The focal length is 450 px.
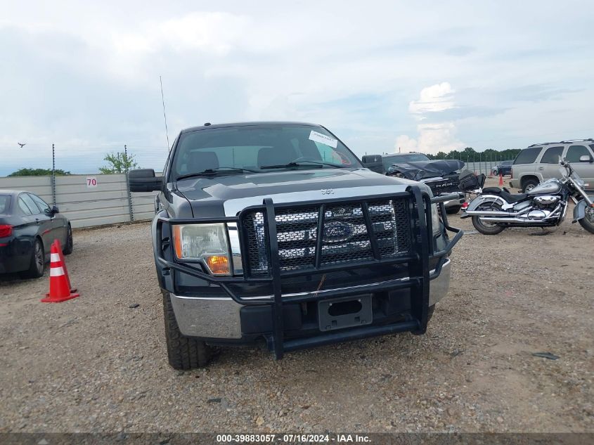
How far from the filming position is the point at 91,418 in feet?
8.63

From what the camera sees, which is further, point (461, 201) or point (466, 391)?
point (461, 201)

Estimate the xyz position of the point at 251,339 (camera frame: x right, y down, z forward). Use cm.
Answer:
(-26, 67, 261)

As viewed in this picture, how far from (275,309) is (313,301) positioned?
23 centimetres

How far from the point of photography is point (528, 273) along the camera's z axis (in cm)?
544

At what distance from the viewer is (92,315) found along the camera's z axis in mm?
4613

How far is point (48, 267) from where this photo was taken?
7426 millimetres

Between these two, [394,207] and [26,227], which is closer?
[394,207]

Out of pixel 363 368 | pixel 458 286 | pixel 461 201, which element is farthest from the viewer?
pixel 461 201

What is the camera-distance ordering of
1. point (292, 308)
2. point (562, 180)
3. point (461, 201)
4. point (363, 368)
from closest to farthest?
point (292, 308) → point (363, 368) → point (562, 180) → point (461, 201)

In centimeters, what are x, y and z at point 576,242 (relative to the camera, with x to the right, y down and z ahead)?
(446, 31, 727)

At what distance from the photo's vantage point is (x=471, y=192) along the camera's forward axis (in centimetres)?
911

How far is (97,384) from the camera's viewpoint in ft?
10.0

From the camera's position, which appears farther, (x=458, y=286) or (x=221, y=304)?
(x=458, y=286)

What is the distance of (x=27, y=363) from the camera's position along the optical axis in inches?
136

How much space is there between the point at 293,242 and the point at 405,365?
129cm

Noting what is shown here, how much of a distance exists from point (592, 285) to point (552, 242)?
2819 millimetres

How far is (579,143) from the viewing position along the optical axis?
13.5 metres

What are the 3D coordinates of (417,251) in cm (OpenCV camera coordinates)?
(70, 17, 264)

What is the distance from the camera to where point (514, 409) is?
2.51m

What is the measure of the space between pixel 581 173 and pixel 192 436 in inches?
563

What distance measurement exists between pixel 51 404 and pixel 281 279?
5.54 feet

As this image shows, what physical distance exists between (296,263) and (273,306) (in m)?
0.27
